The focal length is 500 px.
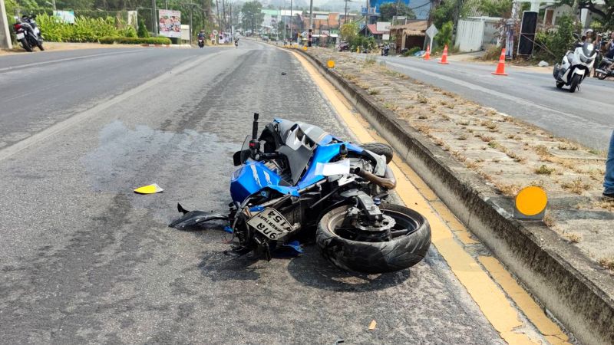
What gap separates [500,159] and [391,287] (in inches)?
116

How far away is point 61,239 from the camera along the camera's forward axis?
3.50 metres

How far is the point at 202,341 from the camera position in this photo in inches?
96.0

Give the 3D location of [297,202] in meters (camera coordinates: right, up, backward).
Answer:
(-0.06, -0.20, -3.35)

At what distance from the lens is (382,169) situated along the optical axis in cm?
389

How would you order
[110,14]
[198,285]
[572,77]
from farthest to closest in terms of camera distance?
[110,14] → [572,77] → [198,285]

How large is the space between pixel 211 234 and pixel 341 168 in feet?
3.61

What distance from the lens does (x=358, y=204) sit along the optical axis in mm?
3193

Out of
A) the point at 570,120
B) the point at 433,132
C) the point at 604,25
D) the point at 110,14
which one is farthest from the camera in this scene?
the point at 110,14

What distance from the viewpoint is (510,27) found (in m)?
30.6

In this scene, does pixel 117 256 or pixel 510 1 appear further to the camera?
pixel 510 1

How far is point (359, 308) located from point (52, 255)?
6.67ft

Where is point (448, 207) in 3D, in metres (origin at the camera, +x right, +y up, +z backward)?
(1.27, -0.31, -4.46)

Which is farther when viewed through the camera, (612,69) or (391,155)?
(612,69)

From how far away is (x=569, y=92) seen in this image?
13.9 meters

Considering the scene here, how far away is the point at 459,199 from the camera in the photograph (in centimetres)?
428

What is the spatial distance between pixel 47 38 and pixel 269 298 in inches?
1908

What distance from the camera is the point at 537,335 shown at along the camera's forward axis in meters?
2.54

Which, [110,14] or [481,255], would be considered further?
[110,14]

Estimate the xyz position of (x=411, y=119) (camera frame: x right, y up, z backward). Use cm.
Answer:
(157, 79, -745)

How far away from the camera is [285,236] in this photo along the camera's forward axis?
3.26 m

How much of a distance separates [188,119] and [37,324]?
5787 mm

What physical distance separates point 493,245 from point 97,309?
2605 mm
